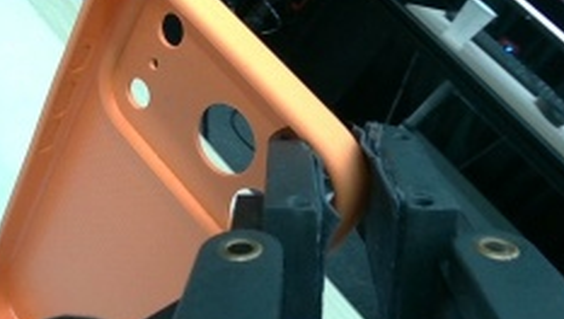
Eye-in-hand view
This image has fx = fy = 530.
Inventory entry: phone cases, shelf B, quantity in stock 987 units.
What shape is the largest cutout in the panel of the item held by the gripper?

Round

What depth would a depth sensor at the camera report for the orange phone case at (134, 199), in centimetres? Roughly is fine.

roughly 13 centimetres

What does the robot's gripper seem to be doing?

Gripping a phone case by its edge

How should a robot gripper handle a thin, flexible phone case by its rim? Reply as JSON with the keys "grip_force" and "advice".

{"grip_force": "gentle", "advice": "Pinch the rim lightly between the fingers and avoid bending or twisting it."}

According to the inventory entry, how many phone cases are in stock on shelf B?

There are 987 units in stock on shelf B.

